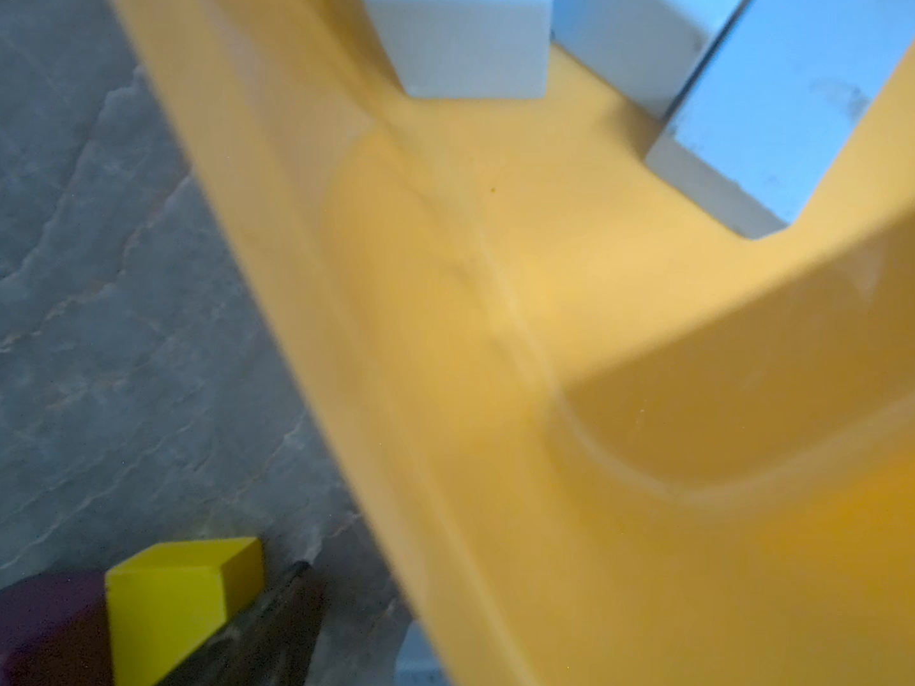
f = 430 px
Prompt: Approaching the purple block @ (20, 650) to sweep it apart from the yellow block @ (182, 586): come at it from the left or right, in camera terms?
Response: Right.

Prompt: If the purple block @ (20, 650) had to be moved to sit on the centre marker, should it go left or right?
Response: Right.

Prompt: Which side of the frame, left or right, holds the yellow block @ (182, 586)?
Response: Left.

Prompt: Which way should the gripper drift, right or left, to steer clear of the yellow tray @ (722, 469)?
Response: Left.

